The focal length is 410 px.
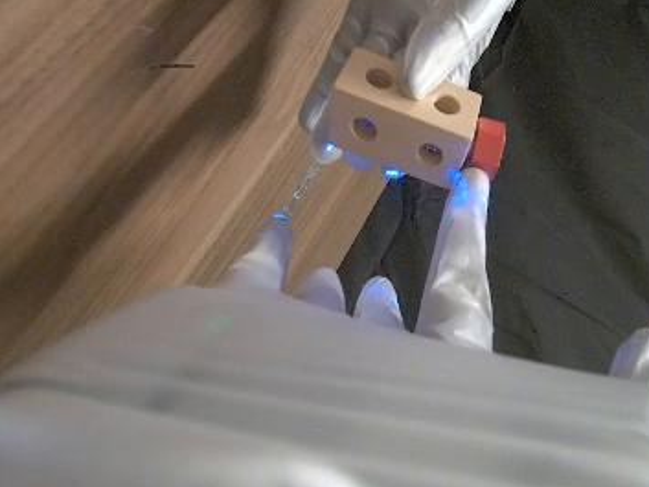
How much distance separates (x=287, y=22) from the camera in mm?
296

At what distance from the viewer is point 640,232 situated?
0.632 metres

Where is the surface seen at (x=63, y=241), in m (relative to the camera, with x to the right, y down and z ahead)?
(-0.119, 0.000, 0.228)

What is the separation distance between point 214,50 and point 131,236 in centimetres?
10.8

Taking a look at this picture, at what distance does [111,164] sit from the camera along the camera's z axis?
0.231 metres

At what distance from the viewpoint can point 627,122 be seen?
0.711m

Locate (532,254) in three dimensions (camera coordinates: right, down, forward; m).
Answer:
(0.356, 0.017, 0.640)

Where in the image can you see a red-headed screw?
(488, 140)

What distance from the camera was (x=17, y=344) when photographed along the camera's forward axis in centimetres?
23.2

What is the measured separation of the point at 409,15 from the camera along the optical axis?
0.219 m

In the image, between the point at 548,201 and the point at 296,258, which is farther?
the point at 548,201

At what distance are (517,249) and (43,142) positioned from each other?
63.0cm

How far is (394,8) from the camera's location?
8.77 inches

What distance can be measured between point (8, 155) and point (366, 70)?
0.143 meters

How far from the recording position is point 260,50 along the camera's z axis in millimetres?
285

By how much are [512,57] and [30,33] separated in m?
0.833

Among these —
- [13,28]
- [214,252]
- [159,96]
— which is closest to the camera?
[13,28]

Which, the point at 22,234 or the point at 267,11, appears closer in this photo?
the point at 22,234
